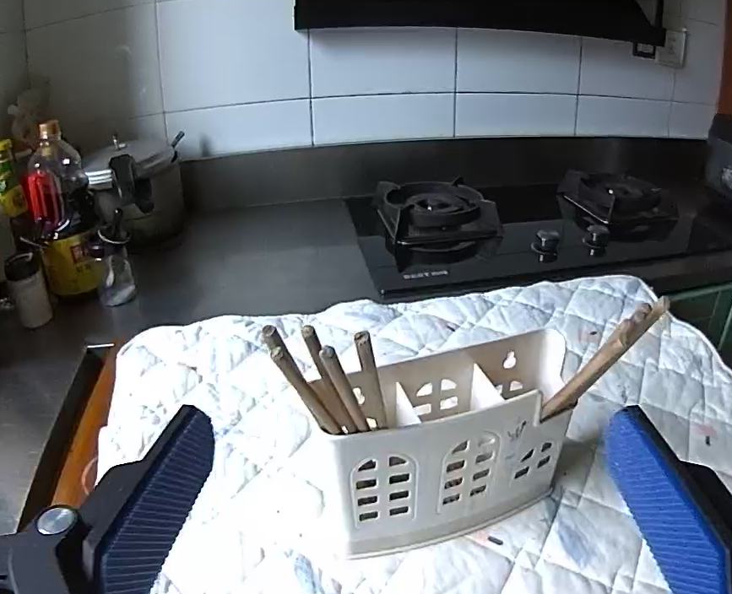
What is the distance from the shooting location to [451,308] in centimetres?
68.4

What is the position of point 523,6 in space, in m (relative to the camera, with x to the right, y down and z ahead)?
(0.331, -0.629, 0.964)

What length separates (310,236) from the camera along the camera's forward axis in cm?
97.7

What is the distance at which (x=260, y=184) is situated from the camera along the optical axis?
1.11 meters

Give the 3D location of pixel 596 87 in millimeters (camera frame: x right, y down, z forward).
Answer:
(574, -526, 1141)

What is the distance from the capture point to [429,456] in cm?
32.4

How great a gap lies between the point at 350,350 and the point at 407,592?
0.32m

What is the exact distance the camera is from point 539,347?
392 mm

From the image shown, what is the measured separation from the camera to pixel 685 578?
0.07m

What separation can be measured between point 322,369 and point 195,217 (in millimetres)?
938

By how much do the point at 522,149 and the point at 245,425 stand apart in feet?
3.15

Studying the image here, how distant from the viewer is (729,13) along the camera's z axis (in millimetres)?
1051

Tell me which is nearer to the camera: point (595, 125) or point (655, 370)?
point (655, 370)

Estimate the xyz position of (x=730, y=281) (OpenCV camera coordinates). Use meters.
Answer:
(0.701, -0.021, 0.828)

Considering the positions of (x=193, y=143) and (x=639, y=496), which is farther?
(x=193, y=143)

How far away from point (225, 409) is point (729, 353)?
1006 millimetres

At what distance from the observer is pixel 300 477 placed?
0.45 m

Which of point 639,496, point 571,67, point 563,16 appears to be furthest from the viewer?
point 571,67

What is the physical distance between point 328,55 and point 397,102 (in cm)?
18.9

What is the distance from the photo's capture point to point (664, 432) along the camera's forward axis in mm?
452

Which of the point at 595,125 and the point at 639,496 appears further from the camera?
the point at 595,125

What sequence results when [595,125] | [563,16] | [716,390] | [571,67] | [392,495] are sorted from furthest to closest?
[595,125], [571,67], [563,16], [716,390], [392,495]

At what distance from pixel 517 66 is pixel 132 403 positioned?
1.06 metres
